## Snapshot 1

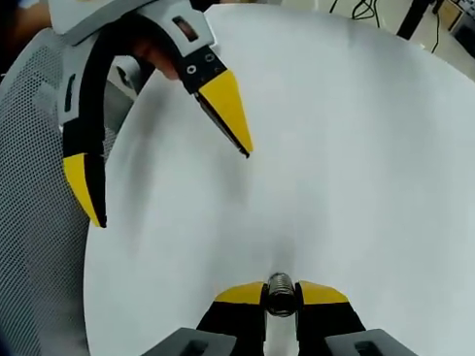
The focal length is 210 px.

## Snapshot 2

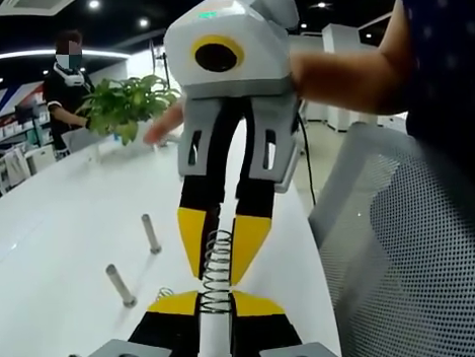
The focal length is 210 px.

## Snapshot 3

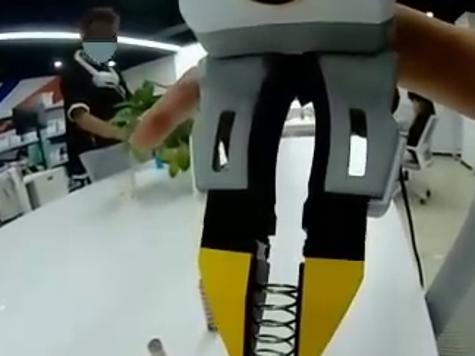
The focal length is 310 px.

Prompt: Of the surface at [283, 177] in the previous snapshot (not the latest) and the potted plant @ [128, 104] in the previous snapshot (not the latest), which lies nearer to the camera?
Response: The surface at [283, 177] in the previous snapshot (not the latest), it seems.

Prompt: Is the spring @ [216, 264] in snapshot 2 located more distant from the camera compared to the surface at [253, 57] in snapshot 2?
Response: yes

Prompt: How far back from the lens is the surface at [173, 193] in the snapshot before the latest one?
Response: Depth: 43.3 cm.

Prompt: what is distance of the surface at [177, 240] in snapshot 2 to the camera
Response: Depth: 29.3 cm.

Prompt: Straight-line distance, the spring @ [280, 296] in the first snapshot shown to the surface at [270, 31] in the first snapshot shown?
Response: Around 31.5 cm.

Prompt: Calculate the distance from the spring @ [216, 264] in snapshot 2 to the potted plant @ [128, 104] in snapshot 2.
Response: That's roughly 70.8 cm.

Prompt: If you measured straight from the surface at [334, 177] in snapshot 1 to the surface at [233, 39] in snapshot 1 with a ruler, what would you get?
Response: The distance is about 23.1 cm.

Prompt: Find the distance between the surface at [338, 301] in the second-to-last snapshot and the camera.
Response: It's about 21.6 cm away.

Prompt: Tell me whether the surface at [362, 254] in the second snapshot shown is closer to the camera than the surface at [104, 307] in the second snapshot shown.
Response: no

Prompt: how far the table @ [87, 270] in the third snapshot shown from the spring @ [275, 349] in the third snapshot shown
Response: Looks like 45.4 cm.

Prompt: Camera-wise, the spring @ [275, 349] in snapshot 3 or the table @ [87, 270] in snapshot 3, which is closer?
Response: the spring

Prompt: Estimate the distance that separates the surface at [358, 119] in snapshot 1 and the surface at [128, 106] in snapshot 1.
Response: That's roughly 26.0 cm.

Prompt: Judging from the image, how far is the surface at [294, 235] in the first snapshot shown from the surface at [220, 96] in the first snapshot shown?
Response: That's roughly 10.8 cm.

